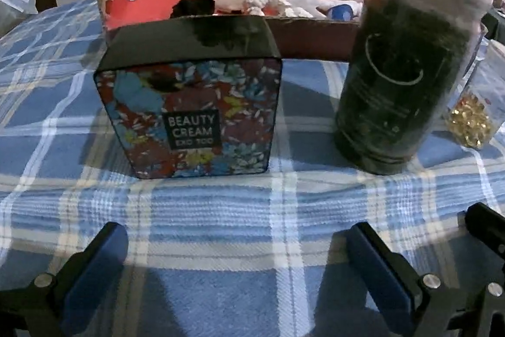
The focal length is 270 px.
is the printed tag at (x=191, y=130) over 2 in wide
no
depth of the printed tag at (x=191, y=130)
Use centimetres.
10.8 cm
